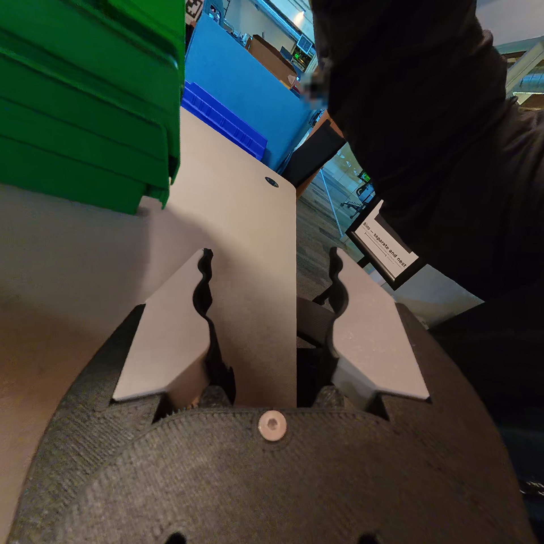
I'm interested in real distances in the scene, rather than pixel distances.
Kindly provide the distance between the spot at pixel column 93, row 124 and the spot at pixel column 479, row 263.
Answer: About 14.0 in, straight-line.
What's the z-distance of the table located at column 235, row 220 from the camera?
Answer: Estimated at 12.0 in.
Compare the depth of the spot at pixel column 93, row 124 and the framed sign located at column 385, row 250; which is closer to the camera?
Answer: It's the spot at pixel column 93, row 124.
How distant is the framed sign located at column 385, row 250 from the table located at column 235, row 220?
Answer: Somewhere around 19.6 in.
Which is at a greater distance from the camera, the spot at pixel column 408, row 342 or the spot at pixel column 479, row 263?
Answer: The spot at pixel column 479, row 263, I'd say.
Tell me how far into the scene the spot at pixel column 110, row 331 sits, measured from the camera.
Answer: 5.5 in, roughly.
How far does the camera sit from the spot at pixel column 355, row 85?
Answer: Around 7.8 in.
